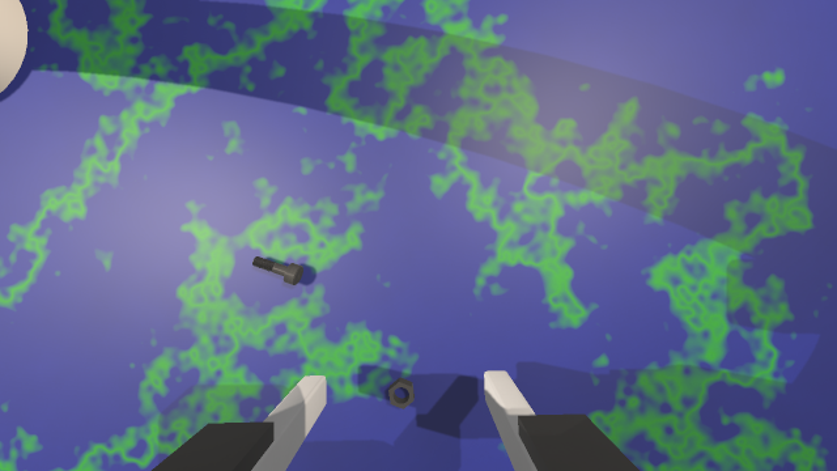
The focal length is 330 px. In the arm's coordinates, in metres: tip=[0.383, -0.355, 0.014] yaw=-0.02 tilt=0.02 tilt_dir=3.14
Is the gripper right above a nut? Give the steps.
Nut: at (402, 401)
Going straight down, the gripper lands at: (408, 368)
Offset right in the picture ≈ -0.004 m
Offset up in the picture ≈ -0.017 m
Picture right, in the arm's axes = (cos(yaw), sin(yaw)) = (cos(-0.02), sin(-0.02)) = (1.000, -0.020)
Picture up, in the arm's axes = (-sin(yaw), cos(yaw)) = (0.020, 1.000)
Move = offset right × picture right + offset up × picture up = -0.004 × (1.000, -0.020) + (-0.017) × (0.020, 1.000) = (-0.004, -0.017) m
Goal = tip + move = (0.383, -0.355) + (-0.004, -0.017) = (0.379, -0.372) m
Distance to move = √((-0.004)² + (-0.017)²) = 0.017 m
Lined up (within 0.02 m)? 0.017 < 0.02, so yes
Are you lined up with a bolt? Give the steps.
Bolt: at (289, 272)
Going straight down, the gripper lands at: (408, 368)
Offset right in the picture ≈ -0.062 m
Offset up in the picture ≈ 0.056 m
Picture right, in the arm's axes = (cos(yaw), sin(yaw)) = (cos(-0.02), sin(-0.02)) = (1.000, -0.020)
Picture up, in the arm's axes = (-sin(yaw), cos(yaw)) = (0.020, 1.000)
Move = offset right × picture right + offset up × picture up = -0.062 × (1.000, -0.020) + 0.056 × (0.020, 1.000) = (-0.061, 0.057) m
Goal = tip + move = (0.383, -0.355) + (-0.061, 0.057) = (0.322, -0.298) m
Distance to move = √((-0.061)² + 0.057²) = 0.083 m
Lined up (within 0.02 m)? 0.083 ≥ 0.02, so no
